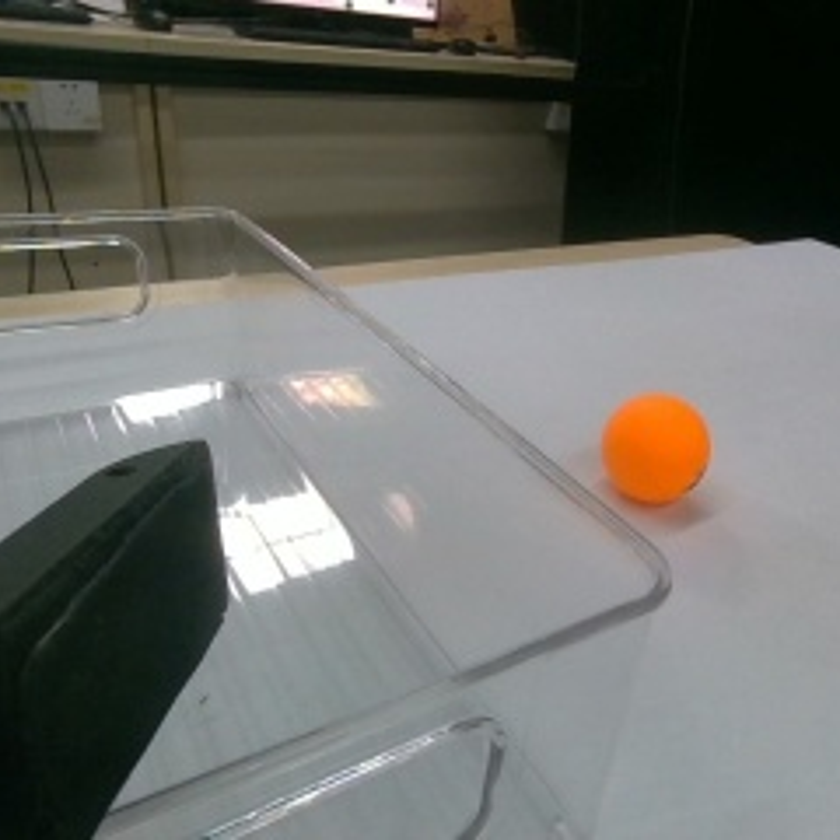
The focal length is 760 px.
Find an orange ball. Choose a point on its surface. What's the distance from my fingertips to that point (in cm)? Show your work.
Where the fingertips would meet: at (569, 470), depth ≈ 11.4 cm
Orange ball: at (656, 432), depth ≈ 27.0 cm
Ahead = object depth − fingertip depth = 27.0 − 11.4 = 15.6 cm
Right of the fingertips ≈ 4.4 cm
Down from the fingertips ≈ -0.3 cm
Total distance = √(ahead² + right² + down²) = √(15.6² + 4.4² + (-0.3)²) = 16.2 cm
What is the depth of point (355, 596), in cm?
22.7
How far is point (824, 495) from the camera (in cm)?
30.7
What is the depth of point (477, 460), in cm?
17.2
